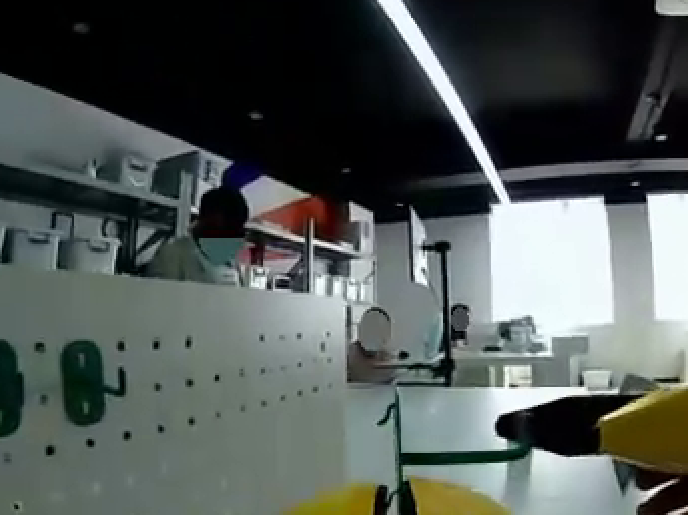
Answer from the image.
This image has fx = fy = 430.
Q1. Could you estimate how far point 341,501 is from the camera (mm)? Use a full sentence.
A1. Point 341,501 sits 92 mm from the camera.

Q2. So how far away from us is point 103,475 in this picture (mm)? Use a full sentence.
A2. The z-distance from the camera to point 103,475 is 183 mm.

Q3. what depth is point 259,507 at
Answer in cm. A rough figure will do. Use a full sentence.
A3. Point 259,507 appears at a camera distance of 29 cm.

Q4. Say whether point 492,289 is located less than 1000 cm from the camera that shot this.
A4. Yes

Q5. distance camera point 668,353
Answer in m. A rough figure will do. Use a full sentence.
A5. Point 668,353 sits 4.03 m from the camera.

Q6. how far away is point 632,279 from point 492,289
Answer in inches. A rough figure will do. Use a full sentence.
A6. The actual distance between point 492,289 and point 632,279 is close to 73 in.

